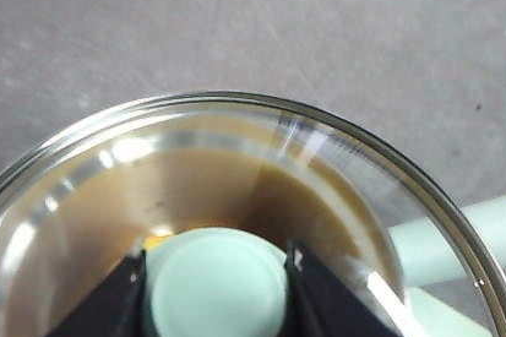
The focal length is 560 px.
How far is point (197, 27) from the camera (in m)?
0.489
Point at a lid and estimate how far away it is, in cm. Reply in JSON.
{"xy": [264, 168], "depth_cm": 18.6}
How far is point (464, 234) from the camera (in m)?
0.164
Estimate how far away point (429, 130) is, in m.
0.429
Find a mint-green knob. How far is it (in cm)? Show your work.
Position in the image: (215, 303)
Endpoints: (143, 316), (285, 313)
Size in pixels = √((285 - 143)² + (316 - 313)²) = 142 px
True size ≈ 2.7 cm
Depth = focal length · true size / size in pixels = 560 · 2.7 / 142 = 10.6 cm
